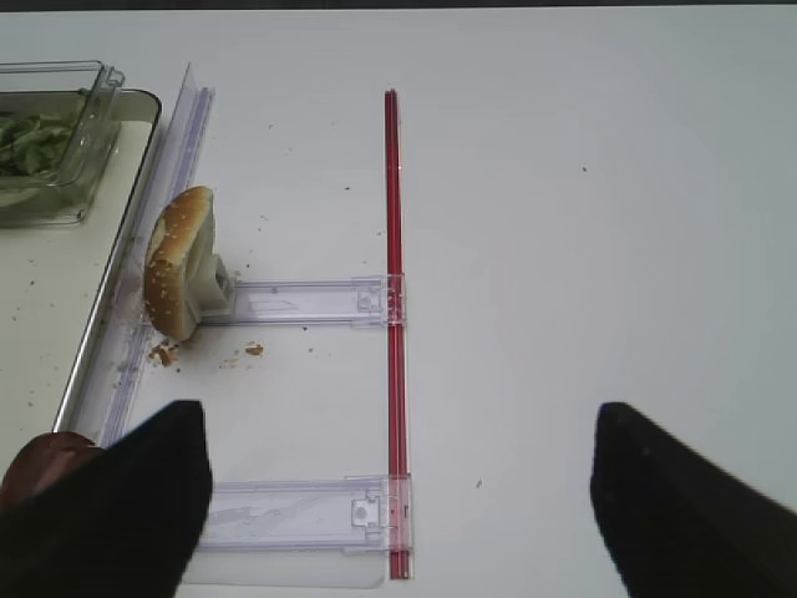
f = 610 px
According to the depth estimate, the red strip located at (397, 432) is 35.4 centimetres from the camera.
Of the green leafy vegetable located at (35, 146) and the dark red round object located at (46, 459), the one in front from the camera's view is the dark red round object.
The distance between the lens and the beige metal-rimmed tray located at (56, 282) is 41.5 centimetres.
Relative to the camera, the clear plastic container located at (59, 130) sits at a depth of 47.3 centimetres.
